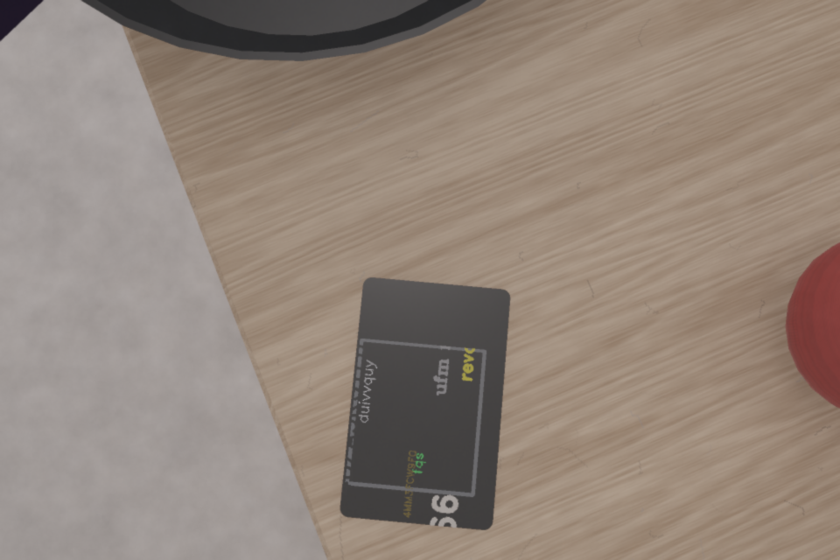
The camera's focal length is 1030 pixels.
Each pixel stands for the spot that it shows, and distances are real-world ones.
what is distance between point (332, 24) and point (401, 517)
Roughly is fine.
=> 7 inches
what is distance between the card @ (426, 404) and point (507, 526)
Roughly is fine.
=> 2 inches
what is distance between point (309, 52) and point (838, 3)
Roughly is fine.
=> 8 inches
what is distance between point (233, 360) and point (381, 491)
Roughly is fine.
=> 36 inches
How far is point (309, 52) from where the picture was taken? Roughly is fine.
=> 14 inches
